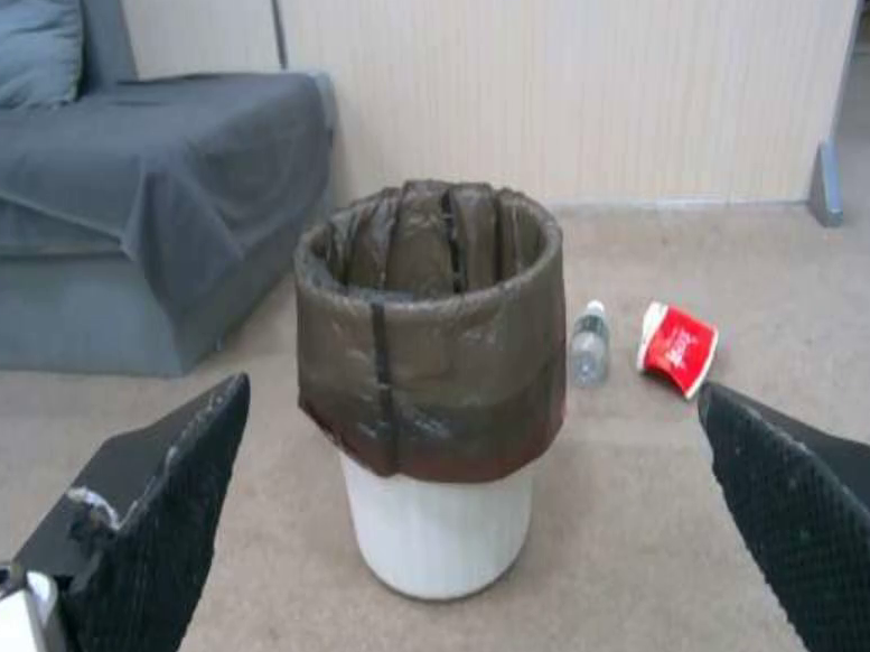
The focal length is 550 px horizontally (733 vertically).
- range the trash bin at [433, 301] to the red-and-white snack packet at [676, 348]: 526 mm.
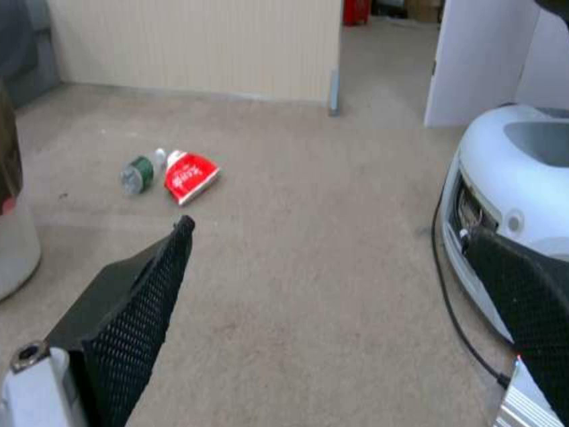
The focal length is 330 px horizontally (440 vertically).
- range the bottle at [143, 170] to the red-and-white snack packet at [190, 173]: 118 mm.
